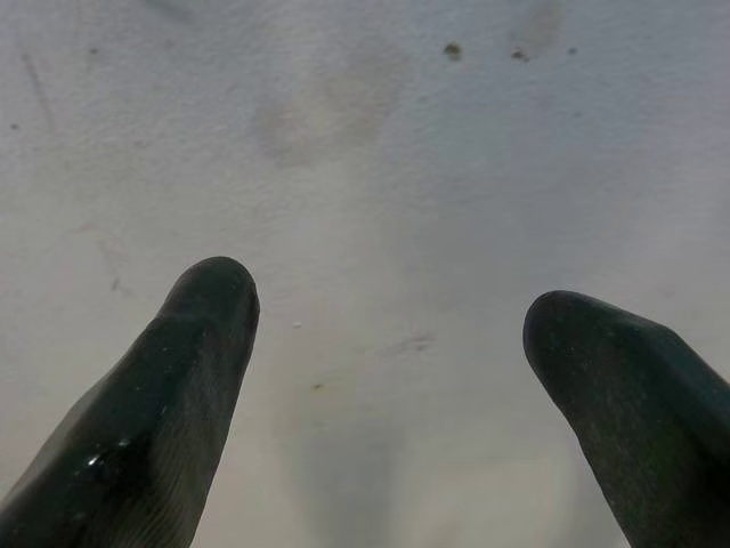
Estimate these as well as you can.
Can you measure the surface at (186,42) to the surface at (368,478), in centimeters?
Approximately 34.7 centimeters
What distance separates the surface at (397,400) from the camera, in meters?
Approximately 0.347 meters
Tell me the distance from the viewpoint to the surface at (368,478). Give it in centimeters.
Approximately 39.6 centimeters
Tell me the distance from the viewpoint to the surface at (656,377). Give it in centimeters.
Approximately 6.7 centimeters
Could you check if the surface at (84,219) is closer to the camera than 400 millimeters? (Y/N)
Y
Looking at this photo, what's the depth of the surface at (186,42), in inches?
Approximately 7.7 inches
